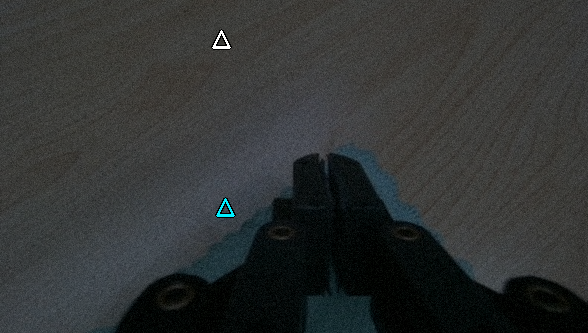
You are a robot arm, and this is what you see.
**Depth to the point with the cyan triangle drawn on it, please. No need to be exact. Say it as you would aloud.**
Twelve centimetres

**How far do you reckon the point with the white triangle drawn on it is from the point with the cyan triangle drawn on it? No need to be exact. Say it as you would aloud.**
Nine centimetres

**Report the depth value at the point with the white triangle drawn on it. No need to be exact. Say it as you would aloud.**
Sixteen centimetres

